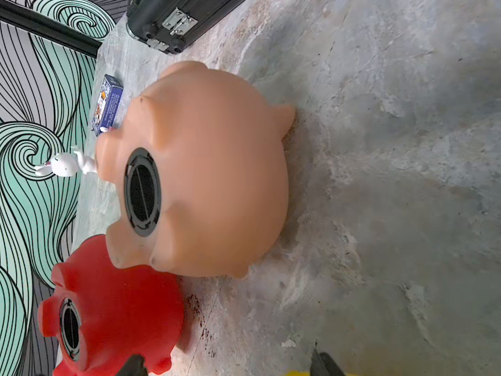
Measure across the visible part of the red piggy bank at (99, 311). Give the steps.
Actual size ≈ 12.1 cm
Opposite edges: (37, 326), (182, 292)
Size in pixels = √((182 - 37)² + (326 - 292)²) = 149 px
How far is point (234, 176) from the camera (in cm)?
14.5
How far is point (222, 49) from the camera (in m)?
0.29
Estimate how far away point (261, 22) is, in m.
0.25
